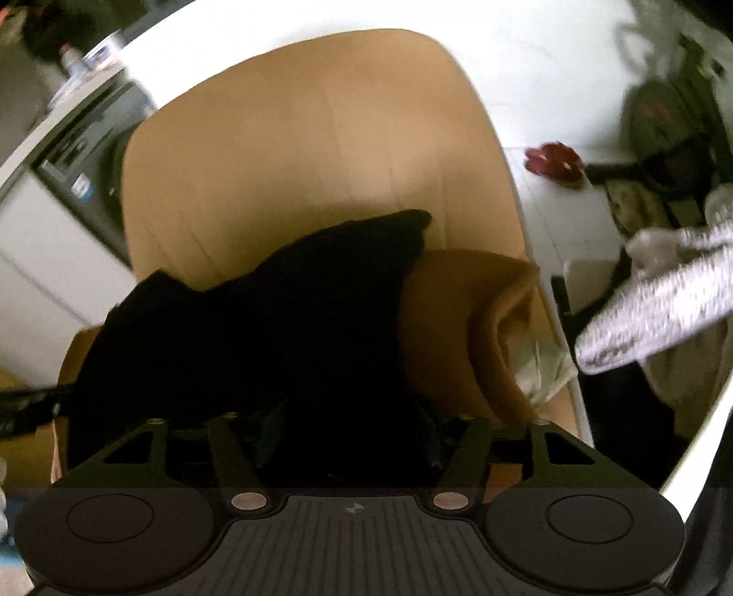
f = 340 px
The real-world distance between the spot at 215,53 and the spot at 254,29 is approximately 0.19 m.
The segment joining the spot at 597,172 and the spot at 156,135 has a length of 1.52 m.
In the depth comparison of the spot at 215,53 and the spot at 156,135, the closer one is the spot at 156,135.
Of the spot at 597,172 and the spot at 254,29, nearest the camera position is the spot at 254,29.
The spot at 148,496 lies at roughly 0.05 m from the camera.
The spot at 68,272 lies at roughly 0.84 m from the camera.
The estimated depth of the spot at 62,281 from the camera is 0.82 m.
